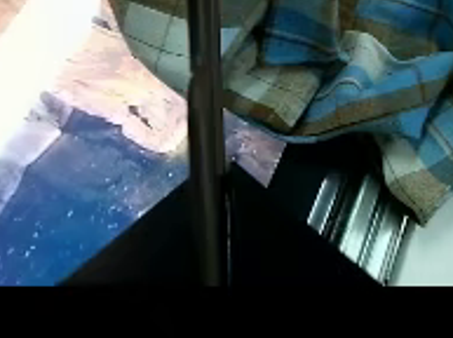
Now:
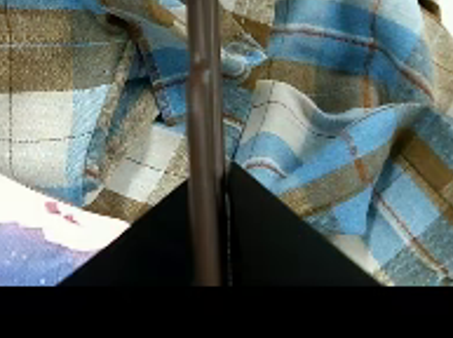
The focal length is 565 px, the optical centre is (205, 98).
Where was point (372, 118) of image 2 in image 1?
[432, 60]
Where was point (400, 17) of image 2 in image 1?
out of view
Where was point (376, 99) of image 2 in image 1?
[436, 52]
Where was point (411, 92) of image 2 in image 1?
out of view
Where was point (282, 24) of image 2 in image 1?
out of view
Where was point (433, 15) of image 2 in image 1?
out of view
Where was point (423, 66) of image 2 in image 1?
out of view
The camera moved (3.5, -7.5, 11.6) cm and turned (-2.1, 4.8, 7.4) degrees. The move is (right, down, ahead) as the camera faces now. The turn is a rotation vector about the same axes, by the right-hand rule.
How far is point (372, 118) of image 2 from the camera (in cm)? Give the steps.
Match in image 1: (432, 60)
Lens distortion: small
Corrected for the turn = (432, 60) rotated by (2.1, -4.8, -7.4) degrees = (372, 15)
Disparity in y = 15 - 118 = -103 px
Pixels from centre = 15 - 98 = -83 px
Depth = (focal length · move down - pixels from centre · move ahead) / disparity = (565 · (-7.5) - (-83) · 11.6) / (-103) = (-4237.5 - (-962.8)) / (-103) = -3274.7 / (-103) = 31.8 cm
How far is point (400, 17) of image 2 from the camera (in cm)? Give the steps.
Match in image 1: out of view, so can't triangulate
Estimated depth ≈ 32.5 cm
